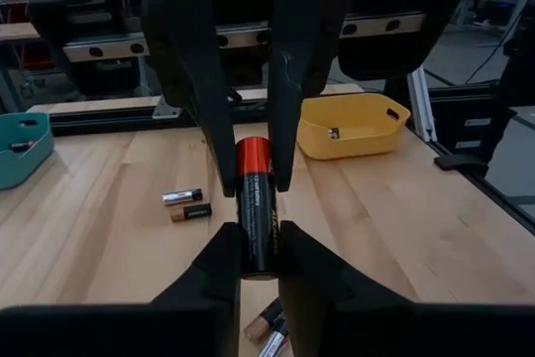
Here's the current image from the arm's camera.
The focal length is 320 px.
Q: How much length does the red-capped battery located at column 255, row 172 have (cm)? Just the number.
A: 4.8
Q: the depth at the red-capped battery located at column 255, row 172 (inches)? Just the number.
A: 4.2
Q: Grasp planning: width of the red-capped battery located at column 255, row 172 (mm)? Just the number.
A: 12
